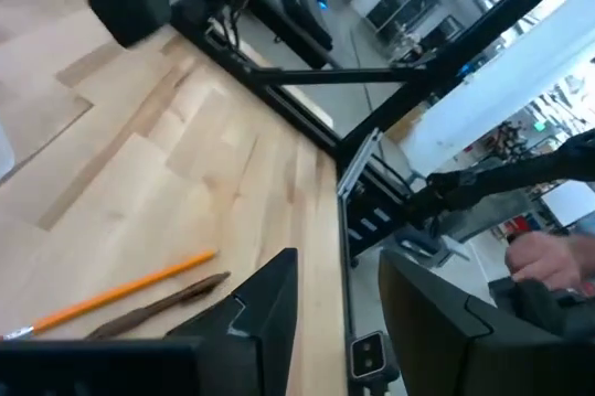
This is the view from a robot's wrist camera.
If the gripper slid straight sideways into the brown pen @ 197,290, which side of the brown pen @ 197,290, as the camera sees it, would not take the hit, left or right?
left
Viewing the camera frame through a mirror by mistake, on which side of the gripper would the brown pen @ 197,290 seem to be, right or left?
right
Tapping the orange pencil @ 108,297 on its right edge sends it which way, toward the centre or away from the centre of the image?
away from the centre
